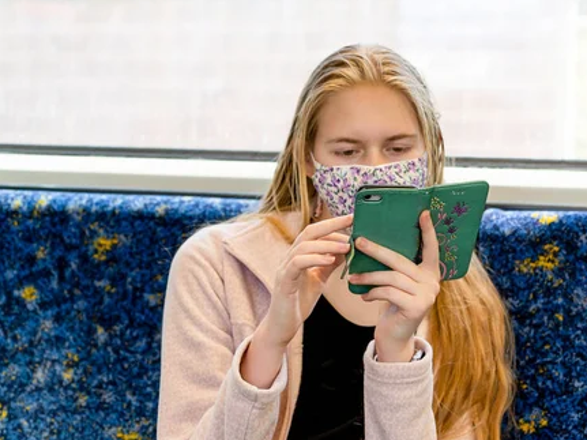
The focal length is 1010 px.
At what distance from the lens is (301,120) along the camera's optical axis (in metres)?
1.54

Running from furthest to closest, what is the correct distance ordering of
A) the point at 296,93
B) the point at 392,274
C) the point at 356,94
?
1. the point at 296,93
2. the point at 356,94
3. the point at 392,274

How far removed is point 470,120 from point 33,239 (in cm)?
85

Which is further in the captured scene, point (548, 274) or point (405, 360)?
point (548, 274)

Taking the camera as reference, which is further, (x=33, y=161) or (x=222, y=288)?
(x=33, y=161)

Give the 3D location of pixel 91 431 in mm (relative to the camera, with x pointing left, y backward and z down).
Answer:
(363, -1838, 380)

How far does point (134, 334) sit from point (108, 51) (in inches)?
23.1

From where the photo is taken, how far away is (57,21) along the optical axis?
206 centimetres

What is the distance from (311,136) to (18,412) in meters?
0.79

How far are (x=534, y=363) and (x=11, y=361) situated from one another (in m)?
0.95

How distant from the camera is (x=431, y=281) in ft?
4.26

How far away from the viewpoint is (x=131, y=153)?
2.03 meters

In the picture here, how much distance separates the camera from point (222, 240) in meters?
1.59

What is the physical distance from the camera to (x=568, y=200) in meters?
1.77

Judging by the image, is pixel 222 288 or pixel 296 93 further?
pixel 296 93

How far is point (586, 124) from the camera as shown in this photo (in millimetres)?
1827

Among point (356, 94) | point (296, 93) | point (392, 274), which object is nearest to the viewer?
point (392, 274)

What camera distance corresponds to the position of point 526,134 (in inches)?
73.3

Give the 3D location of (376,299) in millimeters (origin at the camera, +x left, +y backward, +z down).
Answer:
(-106, -1288, 101)

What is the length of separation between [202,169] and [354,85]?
512 millimetres

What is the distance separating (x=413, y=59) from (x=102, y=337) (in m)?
0.77

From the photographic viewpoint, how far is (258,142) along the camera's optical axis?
198cm

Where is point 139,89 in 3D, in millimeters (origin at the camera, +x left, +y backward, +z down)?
(309, -2034, -262)
